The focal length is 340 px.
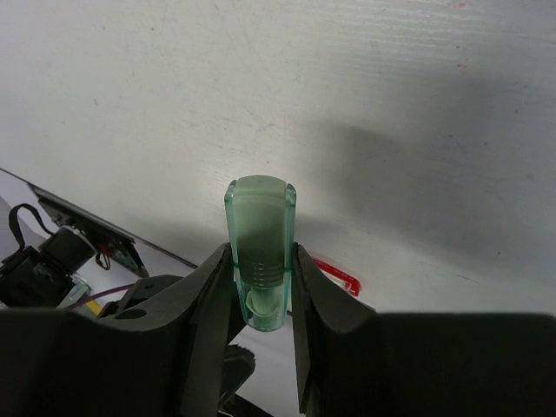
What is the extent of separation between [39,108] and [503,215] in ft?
1.32

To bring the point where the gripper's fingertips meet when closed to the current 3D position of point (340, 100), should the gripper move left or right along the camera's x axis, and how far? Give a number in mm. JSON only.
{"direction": "right", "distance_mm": 37}

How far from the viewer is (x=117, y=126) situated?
0.28 metres

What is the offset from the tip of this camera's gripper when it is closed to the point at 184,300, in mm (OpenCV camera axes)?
(-17, 5, -65)

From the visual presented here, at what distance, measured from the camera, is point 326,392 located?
59 mm

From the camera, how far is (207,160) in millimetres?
254

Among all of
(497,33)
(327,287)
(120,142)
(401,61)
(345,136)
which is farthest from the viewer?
(120,142)

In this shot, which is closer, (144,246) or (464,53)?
(464,53)

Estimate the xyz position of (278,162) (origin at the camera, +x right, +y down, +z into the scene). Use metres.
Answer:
(0.000, -0.033, 0.217)

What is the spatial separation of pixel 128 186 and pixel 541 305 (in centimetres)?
35.7

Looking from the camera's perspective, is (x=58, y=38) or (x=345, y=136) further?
(x=58, y=38)

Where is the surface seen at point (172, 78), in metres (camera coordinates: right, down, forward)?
(-0.067, -0.085, 0.214)

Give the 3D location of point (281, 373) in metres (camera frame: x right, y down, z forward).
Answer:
(0.006, 0.252, 0.536)

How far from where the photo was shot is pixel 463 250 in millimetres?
191

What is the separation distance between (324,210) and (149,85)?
0.14 metres

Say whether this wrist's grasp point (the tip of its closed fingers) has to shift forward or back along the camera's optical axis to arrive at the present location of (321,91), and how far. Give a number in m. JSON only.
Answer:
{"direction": "forward", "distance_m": 0.019}

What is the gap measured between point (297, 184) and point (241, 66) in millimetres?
80

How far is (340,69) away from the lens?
156mm

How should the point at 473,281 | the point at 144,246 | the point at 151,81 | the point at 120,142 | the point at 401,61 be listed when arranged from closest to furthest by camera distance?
the point at 401,61, the point at 473,281, the point at 151,81, the point at 120,142, the point at 144,246

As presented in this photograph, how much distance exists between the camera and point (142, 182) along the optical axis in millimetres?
332

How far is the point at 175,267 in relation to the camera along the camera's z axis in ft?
1.46

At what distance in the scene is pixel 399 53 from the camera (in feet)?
0.45

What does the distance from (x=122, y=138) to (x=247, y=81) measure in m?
0.16

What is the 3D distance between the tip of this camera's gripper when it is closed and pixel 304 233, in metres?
0.11

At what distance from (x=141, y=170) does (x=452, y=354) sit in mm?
325

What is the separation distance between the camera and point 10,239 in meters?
0.72
